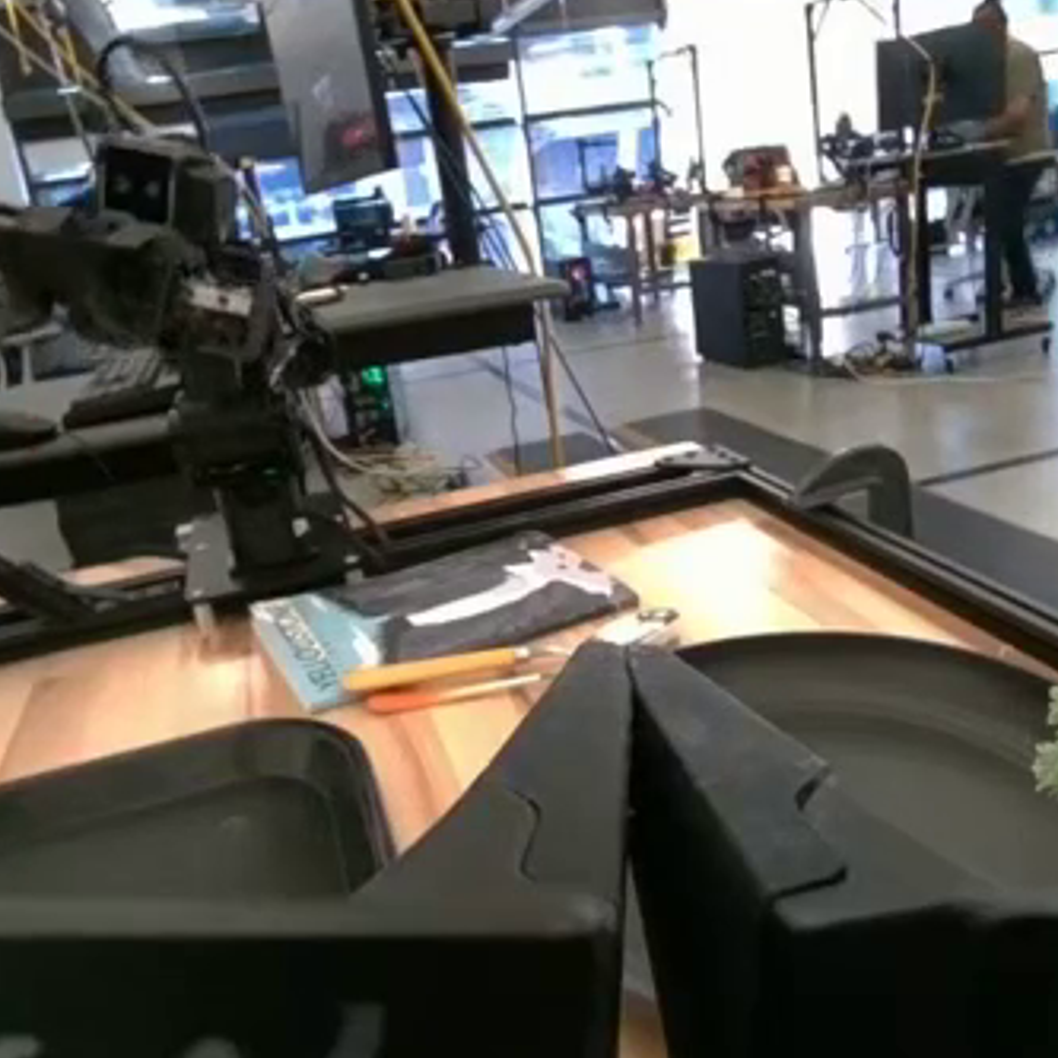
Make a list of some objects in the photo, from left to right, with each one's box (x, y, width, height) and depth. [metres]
1. orange handled tool: [343, 648, 191, 48], 0.583 m
2. black computer tower: [689, 251, 108, 118], 5.219 m
3. computer monitor: [877, 25, 130, 108], 4.459 m

